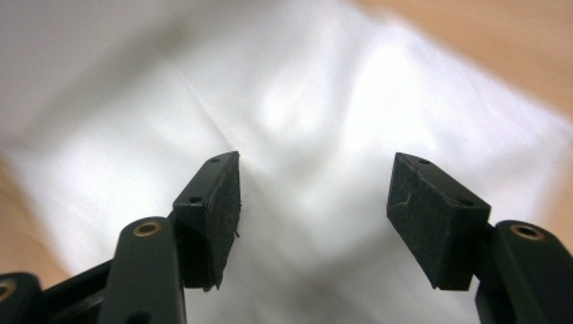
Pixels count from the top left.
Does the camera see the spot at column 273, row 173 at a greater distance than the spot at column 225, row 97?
no
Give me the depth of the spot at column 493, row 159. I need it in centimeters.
16.2
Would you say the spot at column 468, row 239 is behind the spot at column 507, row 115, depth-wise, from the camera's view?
no
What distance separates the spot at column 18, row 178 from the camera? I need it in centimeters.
18.6
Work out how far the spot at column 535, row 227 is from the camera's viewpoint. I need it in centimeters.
6.9
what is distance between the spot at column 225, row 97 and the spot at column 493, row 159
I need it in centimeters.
17.4
